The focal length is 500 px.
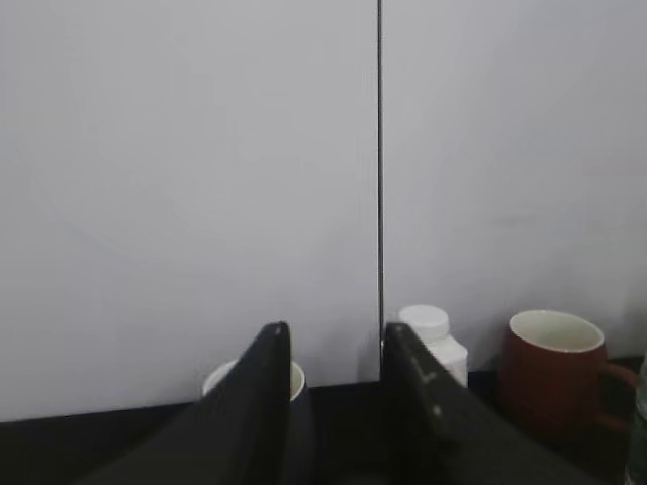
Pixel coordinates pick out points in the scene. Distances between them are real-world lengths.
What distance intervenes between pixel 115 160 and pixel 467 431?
1.405 feet

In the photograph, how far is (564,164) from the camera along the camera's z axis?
500mm

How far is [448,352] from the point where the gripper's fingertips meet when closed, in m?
0.30

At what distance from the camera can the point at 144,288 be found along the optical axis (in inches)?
18.61

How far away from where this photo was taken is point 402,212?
488mm

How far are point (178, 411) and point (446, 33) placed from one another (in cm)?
43.9

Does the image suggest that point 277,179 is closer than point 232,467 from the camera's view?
No

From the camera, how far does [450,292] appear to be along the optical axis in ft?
1.70

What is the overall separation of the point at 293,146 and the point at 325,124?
0.04 m

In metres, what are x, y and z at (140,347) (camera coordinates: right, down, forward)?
(-0.178, 0.118, 0.487)

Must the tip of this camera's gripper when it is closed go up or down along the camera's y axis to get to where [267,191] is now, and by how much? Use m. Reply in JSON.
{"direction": "up", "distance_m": 0.067}

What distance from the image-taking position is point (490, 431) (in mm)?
74

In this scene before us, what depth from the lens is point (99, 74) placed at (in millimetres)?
420

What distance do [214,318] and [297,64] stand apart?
254 millimetres

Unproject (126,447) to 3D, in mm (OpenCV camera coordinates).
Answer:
(-176, 198, 448)

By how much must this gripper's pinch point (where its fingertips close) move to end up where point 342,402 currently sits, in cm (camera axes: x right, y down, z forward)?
(1.6, 14.0, 37.4)

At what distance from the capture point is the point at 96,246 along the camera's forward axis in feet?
1.50

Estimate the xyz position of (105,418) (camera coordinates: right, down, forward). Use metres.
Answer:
(-0.211, 0.187, 0.487)

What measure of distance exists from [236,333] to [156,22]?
0.29 metres

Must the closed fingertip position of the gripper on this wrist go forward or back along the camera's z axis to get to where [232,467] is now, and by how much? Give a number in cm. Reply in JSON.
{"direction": "back", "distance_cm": 5.7}

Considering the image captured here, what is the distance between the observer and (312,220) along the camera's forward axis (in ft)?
1.56

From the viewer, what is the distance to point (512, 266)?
1.712 ft

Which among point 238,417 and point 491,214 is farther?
point 491,214

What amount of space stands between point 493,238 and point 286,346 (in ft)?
1.46
